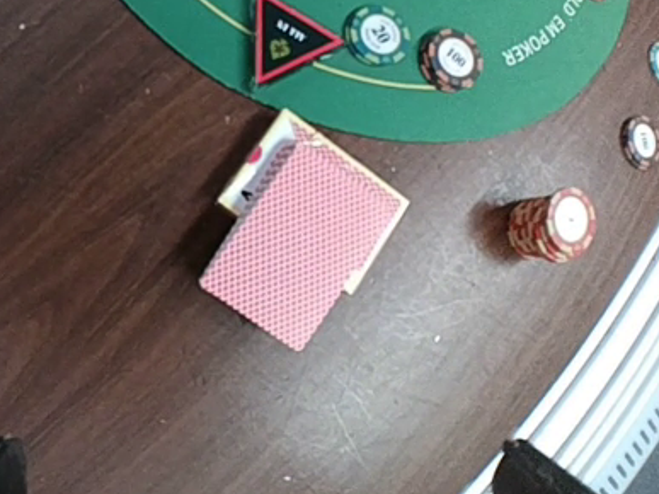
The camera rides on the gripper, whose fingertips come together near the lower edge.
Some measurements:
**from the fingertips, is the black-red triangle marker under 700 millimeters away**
yes

